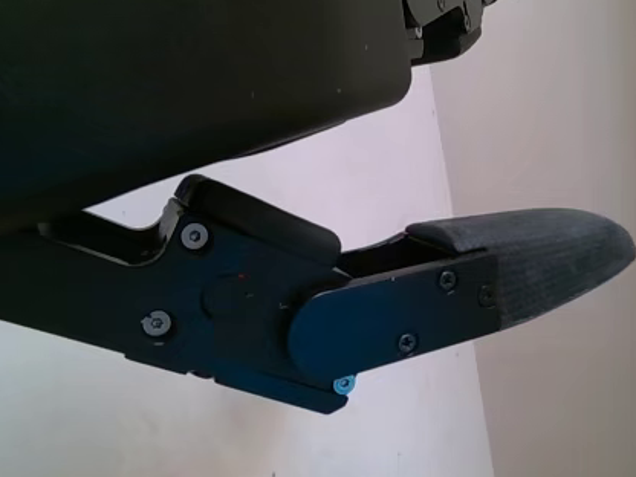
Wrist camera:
Question: Distance of the spot at pixel (x=324, y=467) from the lens?
Answer: 310 millimetres.

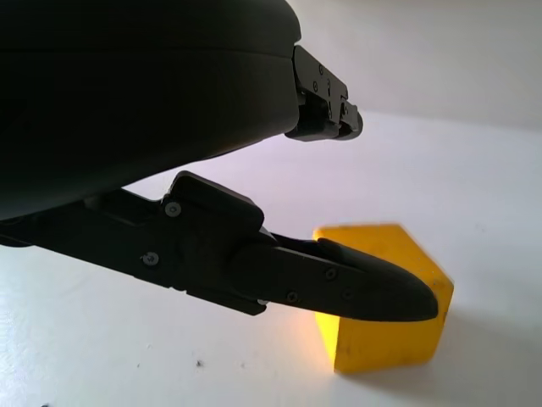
Question: Distance of the spot at pixel (x=436, y=203) from the lens?
Answer: 241 millimetres.

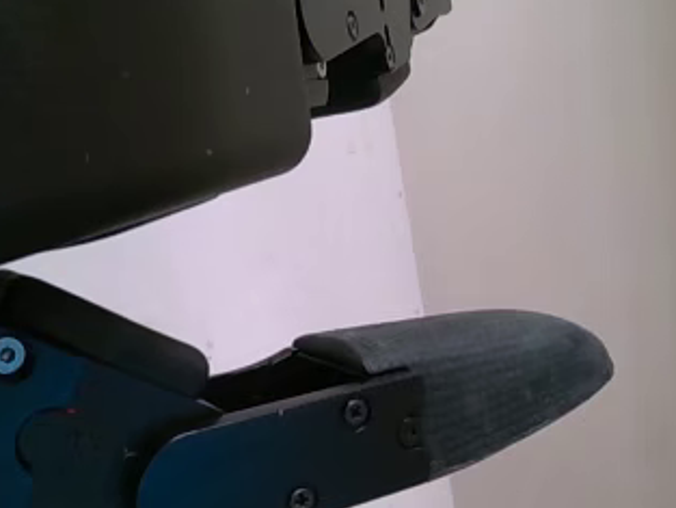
Question: Distance of the spot at pixel (x=344, y=150) from the lens?
Answer: 425 millimetres.

